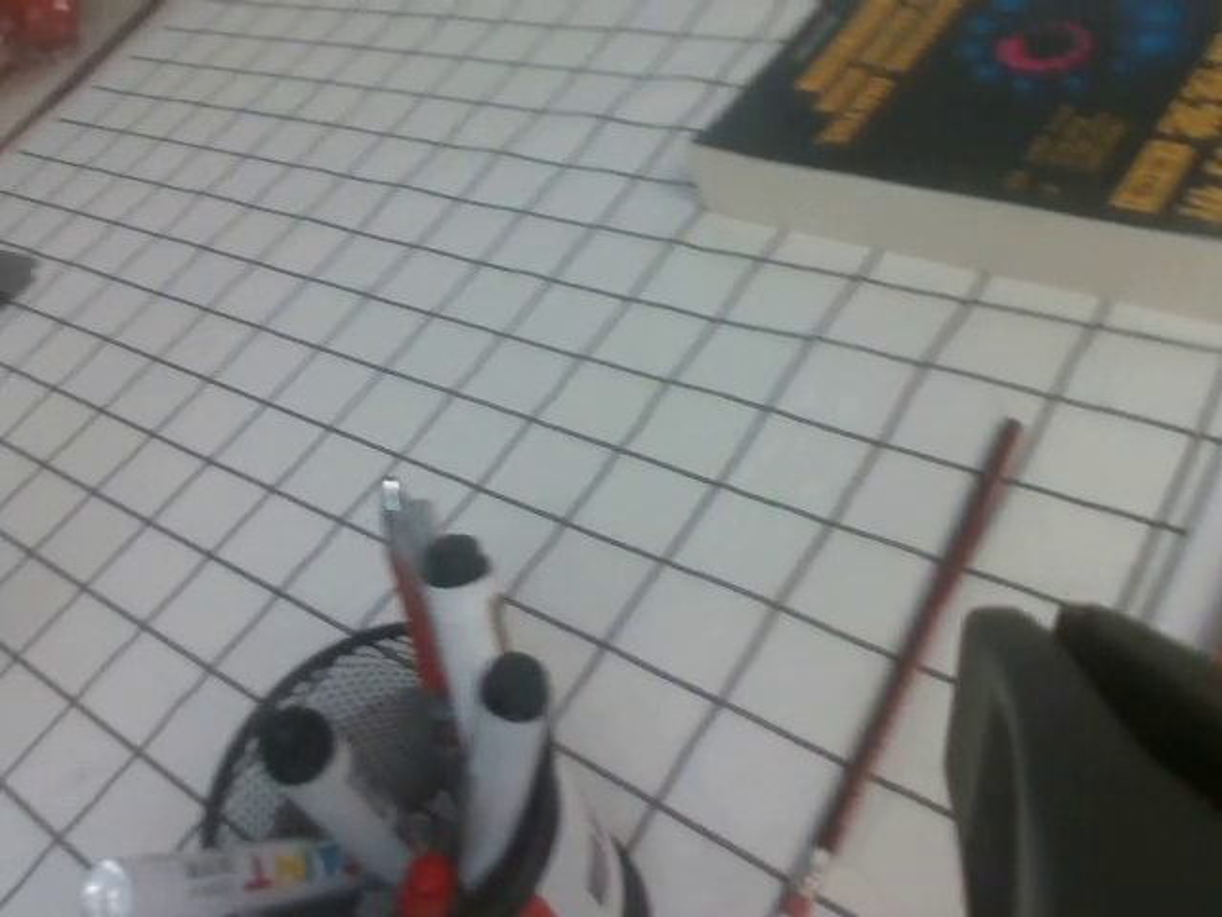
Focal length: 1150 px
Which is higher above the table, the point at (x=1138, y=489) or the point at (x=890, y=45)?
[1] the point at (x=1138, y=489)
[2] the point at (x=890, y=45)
2
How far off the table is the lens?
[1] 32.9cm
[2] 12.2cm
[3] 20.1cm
1
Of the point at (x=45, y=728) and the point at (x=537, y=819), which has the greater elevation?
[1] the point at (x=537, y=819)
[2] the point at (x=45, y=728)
1
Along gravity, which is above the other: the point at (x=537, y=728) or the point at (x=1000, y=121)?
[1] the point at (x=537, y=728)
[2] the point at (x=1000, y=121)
1
